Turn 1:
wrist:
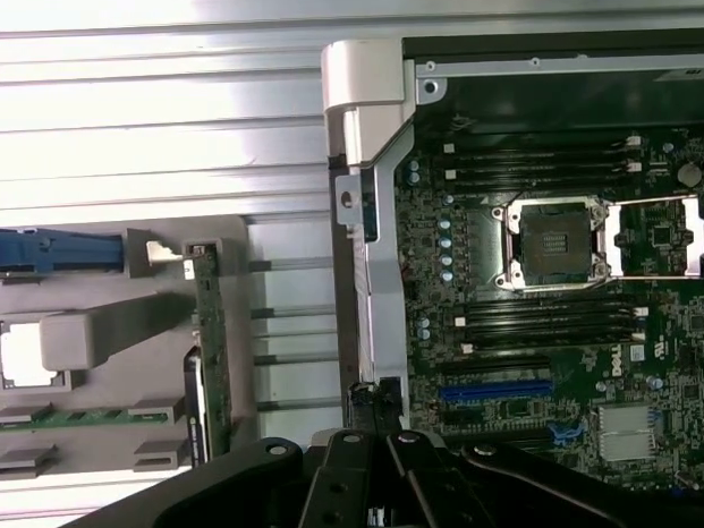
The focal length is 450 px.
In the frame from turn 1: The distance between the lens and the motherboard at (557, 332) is 363 millimeters.
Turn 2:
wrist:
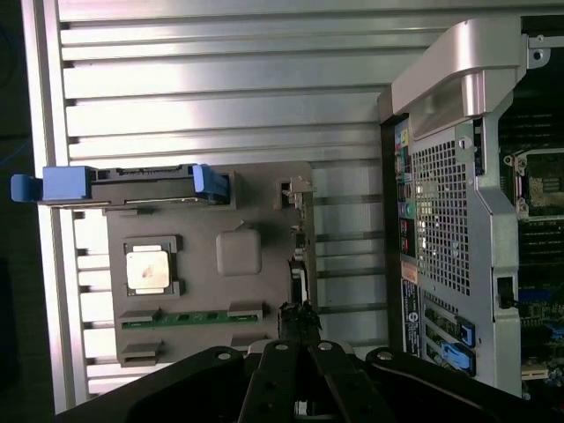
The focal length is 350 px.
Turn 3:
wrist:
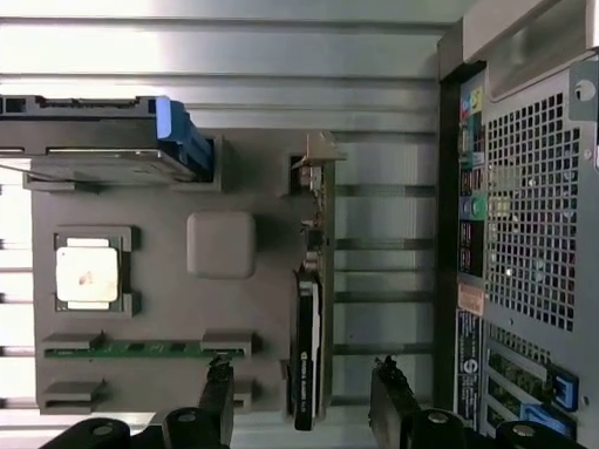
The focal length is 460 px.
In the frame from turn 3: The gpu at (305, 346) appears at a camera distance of 264 millimeters.
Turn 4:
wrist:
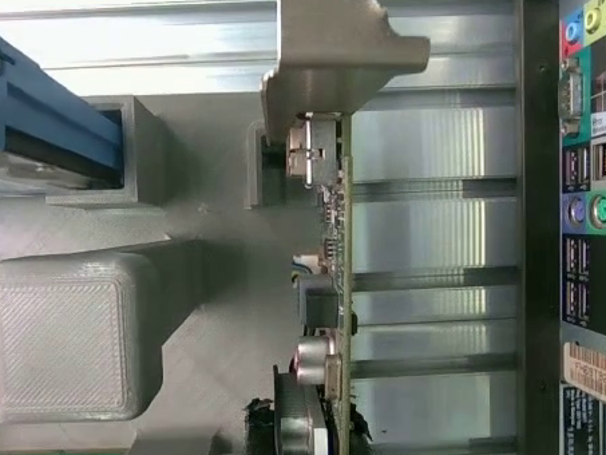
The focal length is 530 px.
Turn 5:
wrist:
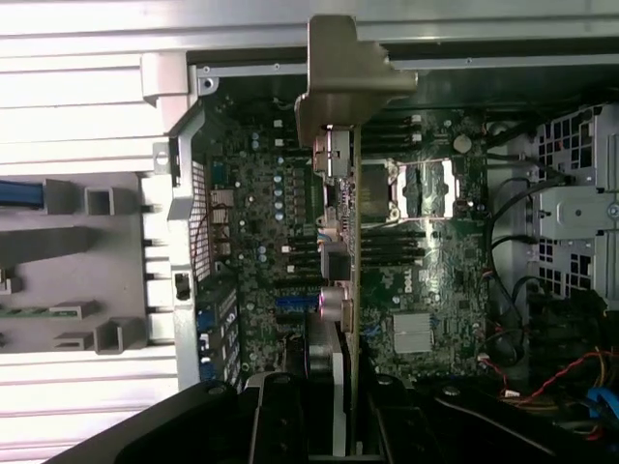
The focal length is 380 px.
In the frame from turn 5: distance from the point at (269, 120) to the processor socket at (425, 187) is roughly 184 millimeters
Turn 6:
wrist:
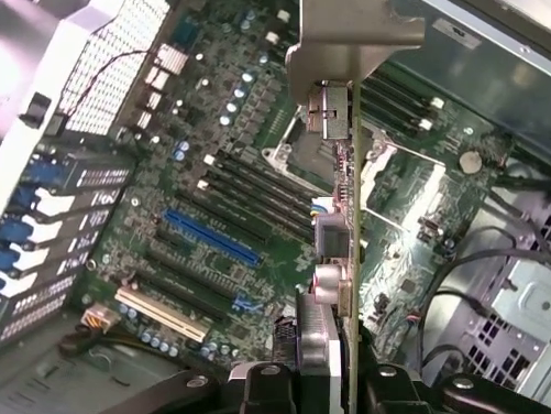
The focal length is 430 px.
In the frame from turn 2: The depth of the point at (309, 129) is 375 millimeters.
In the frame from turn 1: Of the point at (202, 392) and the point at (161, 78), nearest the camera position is the point at (202, 392).
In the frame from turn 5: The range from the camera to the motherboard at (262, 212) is 423 millimeters.
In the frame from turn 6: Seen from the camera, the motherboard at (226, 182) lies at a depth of 379 millimeters.
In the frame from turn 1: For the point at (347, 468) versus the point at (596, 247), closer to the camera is the point at (347, 468).
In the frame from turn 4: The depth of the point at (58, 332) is 85 millimeters.
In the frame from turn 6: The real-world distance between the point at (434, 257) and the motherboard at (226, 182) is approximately 198 millimeters.
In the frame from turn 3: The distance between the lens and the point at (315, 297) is 263 millimeters.
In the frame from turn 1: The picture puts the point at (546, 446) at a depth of 365 millimeters.
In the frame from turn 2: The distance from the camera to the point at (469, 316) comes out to 241 millimeters.
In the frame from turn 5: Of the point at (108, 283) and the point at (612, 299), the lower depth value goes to the point at (612, 299).
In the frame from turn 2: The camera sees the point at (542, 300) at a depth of 367 millimeters.
